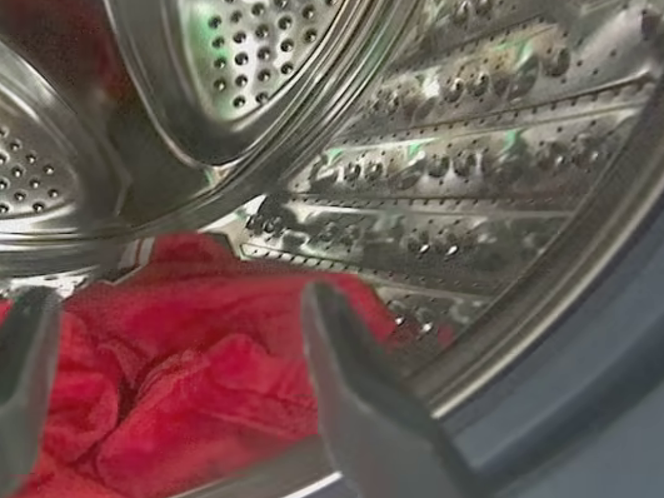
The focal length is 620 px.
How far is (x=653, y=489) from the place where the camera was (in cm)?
16.5

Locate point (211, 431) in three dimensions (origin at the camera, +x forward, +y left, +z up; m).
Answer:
(0.264, 0.052, -0.080)

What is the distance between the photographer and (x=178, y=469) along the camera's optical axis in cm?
24.8

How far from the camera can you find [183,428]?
0.26 metres

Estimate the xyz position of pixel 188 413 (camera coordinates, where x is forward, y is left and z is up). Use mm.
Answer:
(266, 63, -74)

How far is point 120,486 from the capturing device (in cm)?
23.8

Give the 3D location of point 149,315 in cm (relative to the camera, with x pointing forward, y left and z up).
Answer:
(29.3, 9.0, -3.3)

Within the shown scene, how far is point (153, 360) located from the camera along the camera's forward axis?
0.28 meters

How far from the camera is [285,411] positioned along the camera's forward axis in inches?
10.78

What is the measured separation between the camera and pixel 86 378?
10.16 inches

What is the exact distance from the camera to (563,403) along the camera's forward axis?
0.19 metres

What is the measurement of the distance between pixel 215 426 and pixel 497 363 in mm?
122

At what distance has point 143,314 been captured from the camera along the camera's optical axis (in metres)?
0.29
